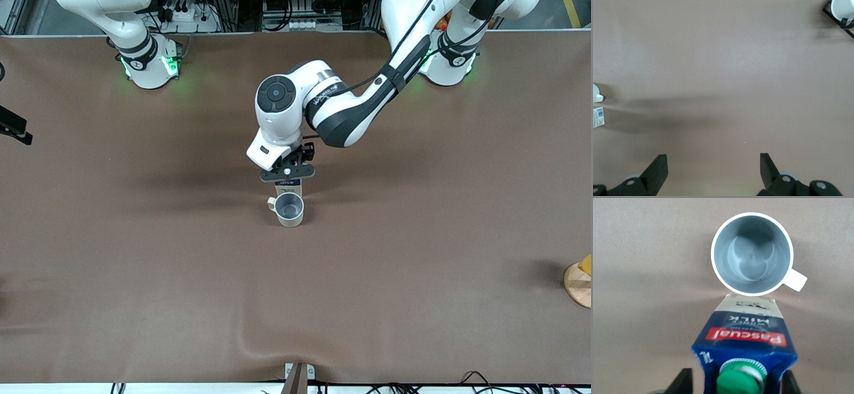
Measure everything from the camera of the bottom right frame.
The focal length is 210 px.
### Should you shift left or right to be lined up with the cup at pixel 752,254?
right

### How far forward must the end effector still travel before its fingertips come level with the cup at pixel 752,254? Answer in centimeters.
14.3

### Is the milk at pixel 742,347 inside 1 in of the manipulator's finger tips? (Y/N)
N.

